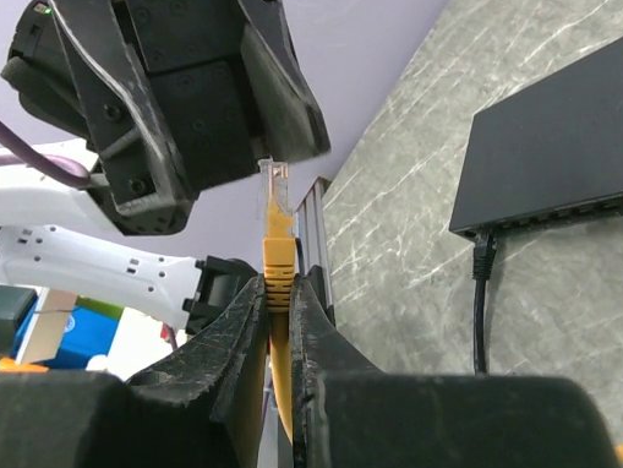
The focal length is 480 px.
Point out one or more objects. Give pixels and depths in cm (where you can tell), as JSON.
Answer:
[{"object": "black cable", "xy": [481, 273]}, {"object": "yellow plug", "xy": [278, 226], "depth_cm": 13.5}]

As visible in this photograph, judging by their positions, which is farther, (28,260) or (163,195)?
(28,260)

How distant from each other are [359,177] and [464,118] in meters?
0.20

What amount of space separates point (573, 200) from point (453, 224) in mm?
98

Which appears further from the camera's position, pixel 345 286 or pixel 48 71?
pixel 345 286

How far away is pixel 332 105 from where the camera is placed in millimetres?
693

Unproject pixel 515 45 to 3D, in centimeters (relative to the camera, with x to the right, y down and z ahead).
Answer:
(17.3, -15.9, 40.9)

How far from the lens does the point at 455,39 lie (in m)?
0.51

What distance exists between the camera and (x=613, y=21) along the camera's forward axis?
31.7 centimetres

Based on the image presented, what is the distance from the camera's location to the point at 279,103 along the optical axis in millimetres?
153

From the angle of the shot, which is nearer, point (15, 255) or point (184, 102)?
point (184, 102)

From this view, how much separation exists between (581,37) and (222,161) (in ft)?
0.94

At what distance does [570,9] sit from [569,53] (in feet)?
0.14

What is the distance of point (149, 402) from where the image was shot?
39mm

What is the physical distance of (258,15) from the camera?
16.6 cm

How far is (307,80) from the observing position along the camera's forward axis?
0.67m

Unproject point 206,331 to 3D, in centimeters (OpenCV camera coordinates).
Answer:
(-2.2, 2.0, 9.9)

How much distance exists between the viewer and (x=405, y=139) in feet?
1.76
